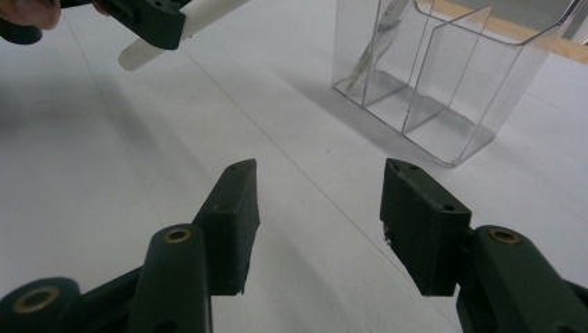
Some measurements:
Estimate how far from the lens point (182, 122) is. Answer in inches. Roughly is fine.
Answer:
10 in.
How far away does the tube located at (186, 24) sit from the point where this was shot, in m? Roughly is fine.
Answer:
0.15 m.
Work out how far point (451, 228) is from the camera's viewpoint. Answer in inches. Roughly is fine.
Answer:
3 in.
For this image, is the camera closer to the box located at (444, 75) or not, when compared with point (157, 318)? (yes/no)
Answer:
No.
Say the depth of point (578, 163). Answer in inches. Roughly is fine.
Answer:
8 in.
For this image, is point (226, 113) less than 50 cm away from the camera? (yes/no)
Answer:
Yes.
